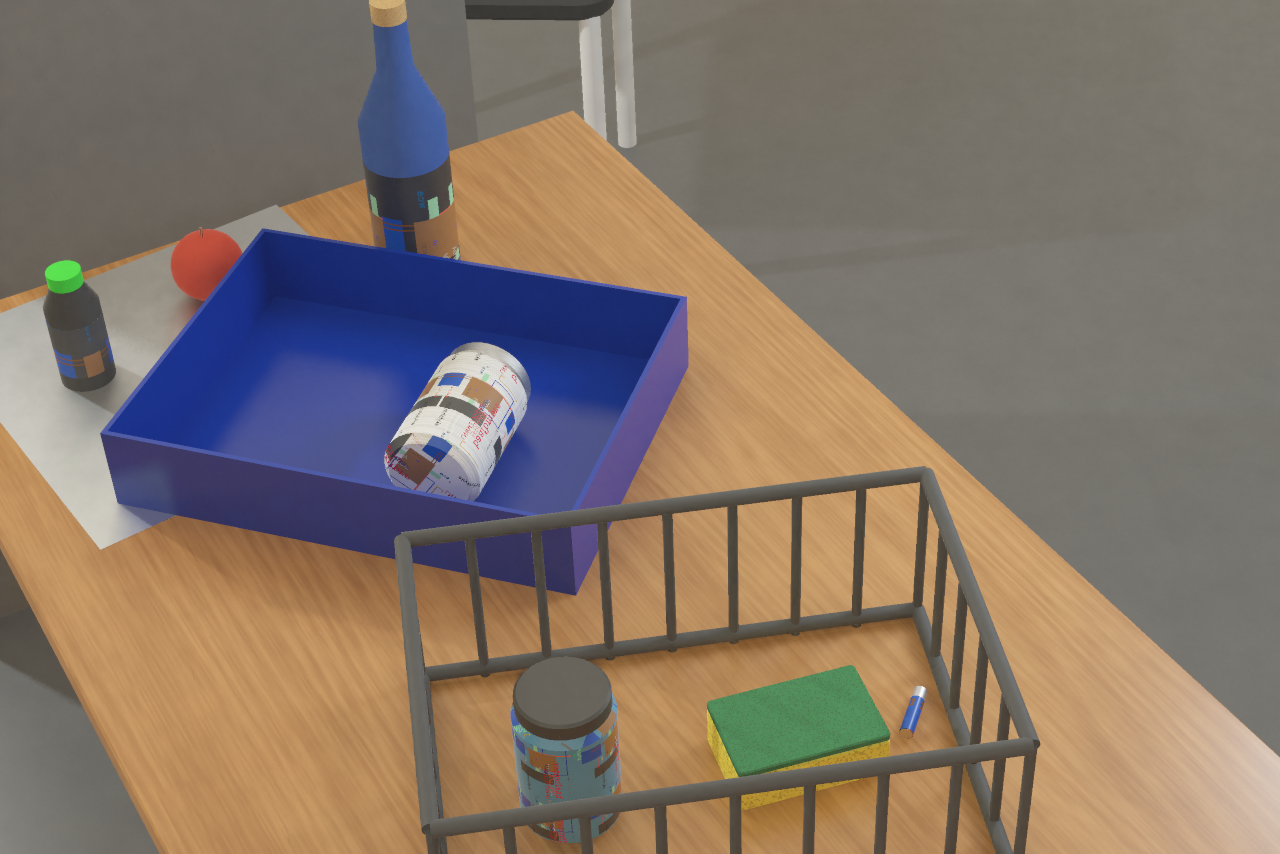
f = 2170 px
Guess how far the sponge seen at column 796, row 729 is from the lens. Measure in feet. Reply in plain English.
The depth of the sponge seen at column 796, row 729 is 5.0 feet.
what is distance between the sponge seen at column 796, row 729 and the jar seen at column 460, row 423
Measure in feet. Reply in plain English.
Measured in 3D, the distance from the sponge seen at column 796, row 729 to the jar seen at column 460, row 423 is 1.3 feet.
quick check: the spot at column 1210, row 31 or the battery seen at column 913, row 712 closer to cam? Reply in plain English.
Between the spot at column 1210, row 31 and the battery seen at column 913, row 712, the lens is nearest to the battery seen at column 913, row 712.
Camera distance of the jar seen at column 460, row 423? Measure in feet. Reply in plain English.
The z-distance from the camera to the jar seen at column 460, row 423 is 5.7 feet.
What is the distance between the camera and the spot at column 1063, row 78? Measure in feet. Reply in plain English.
The distance between the lens and the spot at column 1063, row 78 is 11.3 feet.
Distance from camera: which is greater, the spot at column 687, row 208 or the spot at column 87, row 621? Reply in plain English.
Between the spot at column 87, row 621 and the spot at column 687, row 208, the one that lies farther from the camera is the spot at column 687, row 208.
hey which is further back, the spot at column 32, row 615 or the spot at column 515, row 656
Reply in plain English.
Out of the spot at column 32, row 615 and the spot at column 515, row 656, the one further from the camera is the spot at column 32, row 615.
